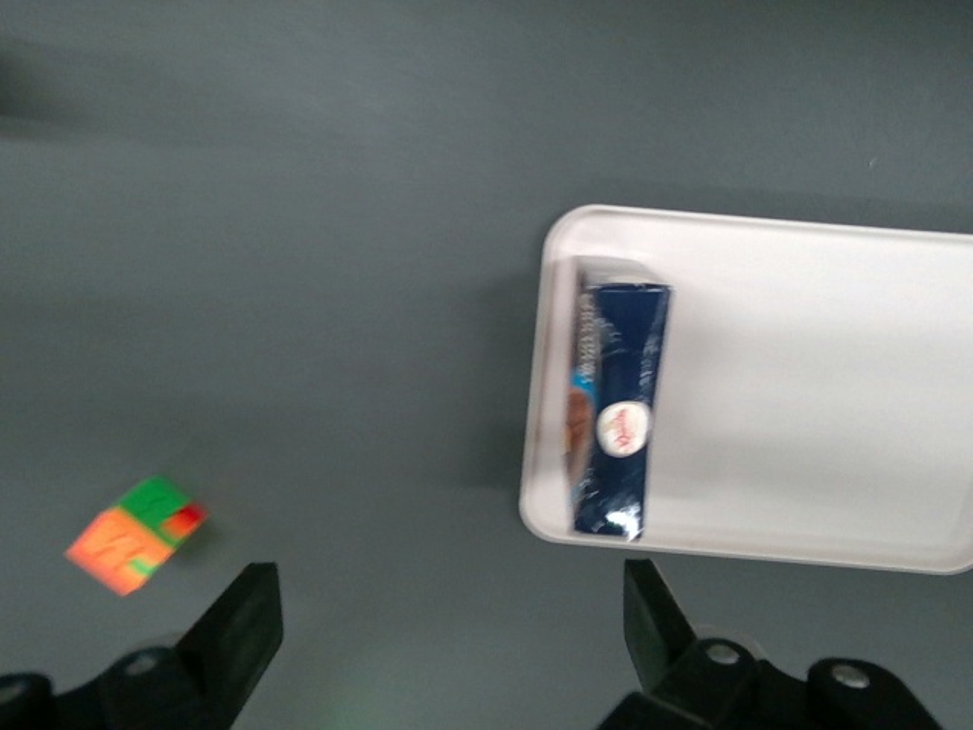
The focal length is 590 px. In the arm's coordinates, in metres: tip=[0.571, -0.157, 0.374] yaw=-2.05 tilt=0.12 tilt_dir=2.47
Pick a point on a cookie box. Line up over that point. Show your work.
Cookie box: pixel (621, 411)
Where the gripper would land: (479, 342)
Offset right in the picture ≈ 0.083 m
Offset up in the picture ≈ -0.018 m
Picture right, in the arm's axes = (cos(yaw), sin(yaw)) = (cos(-2.05), sin(-2.05)) = (-0.461, -0.887)
Picture up, in the arm's axes = (-sin(yaw), cos(yaw)) = (0.887, -0.461)
Move = offset right × picture right + offset up × picture up = 0.083 × (-0.461, -0.887) + (-0.018) × (0.887, -0.461) = (-0.054, -0.065) m
New position = tip + move = (0.571, -0.157) + (-0.054, -0.065) = (0.517, -0.222) m
Distance to move = √((-0.054)² + (-0.065)²) = 0.085 m
Already lined up (within 0.02 m)? 0.085 ≥ 0.02, so no
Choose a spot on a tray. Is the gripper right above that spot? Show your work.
Tray: pixel (791, 382)
Where the gripper would land: (479, 342)
Offset right in the picture ≈ 0.220 m
Offset up in the picture ≈ -0.029 m
Picture right, in the arm's axes = (cos(yaw), sin(yaw)) = (cos(-2.05), sin(-2.05)) = (-0.461, -0.887)
Picture up, in the arm's axes = (-sin(yaw), cos(yaw)) = (0.887, -0.461)
Move = offset right × picture right + offset up × picture up = 0.220 × (-0.461, -0.887) + (-0.029) × (0.887, -0.461) = (-0.127, -0.182) m
New position = tip + move = (0.571, -0.157) + (-0.127, -0.182) = (0.444, -0.339) m
Distance to move = √((-0.127)² + (-0.182)²) = 0.222 m
Lined up (within 0.02 m)? 0.222 ≥ 0.02, so no
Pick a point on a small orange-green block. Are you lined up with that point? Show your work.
Small orange-green block: pixel (136, 537)
Where the gripper would land: (479, 342)
Offset right in the picture ≈ -0.250 m
Offset up in the picture ≈ -0.135 m
Picture right, in the arm's axes = (cos(yaw), sin(yaw)) = (cos(-2.05), sin(-2.05)) = (-0.461, -0.887)
Picture up, in the arm's axes = (-sin(yaw), cos(yaw)) = (0.887, -0.461)
Move = offset right × picture right + offset up × picture up = -0.250 × (-0.461, -0.887) + (-0.135) × (0.887, -0.461) = (-0.004, 0.284) m
New position = tip + move = (0.571, -0.157) + (-0.004, 0.284) = (0.567, 0.127) m
Distance to move = √((-0.004)² + 0.284²) = 0.284 m
Lined up (within 0.02 m)? 0.284 ≥ 0.02, so no
